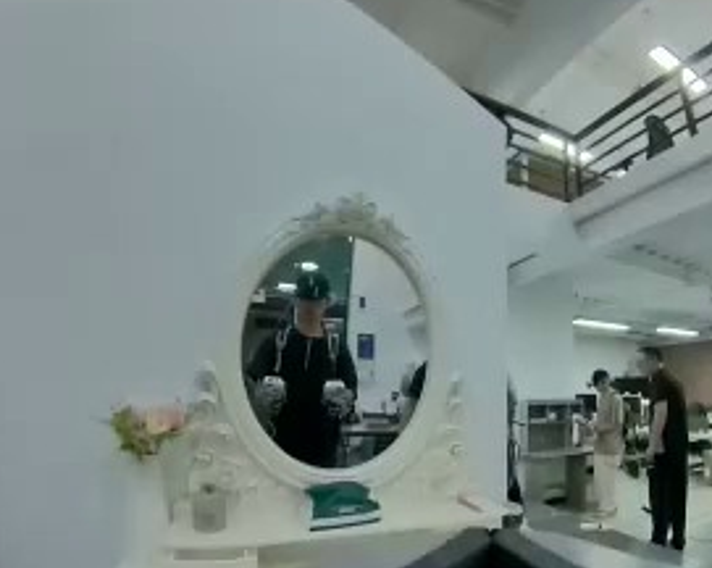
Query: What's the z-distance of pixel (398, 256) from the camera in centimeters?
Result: 104.6 cm
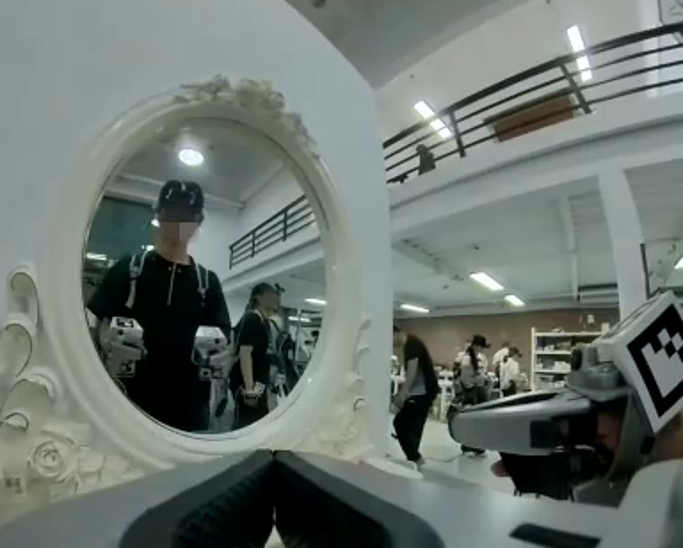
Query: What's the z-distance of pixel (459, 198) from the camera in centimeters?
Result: 277.7 cm
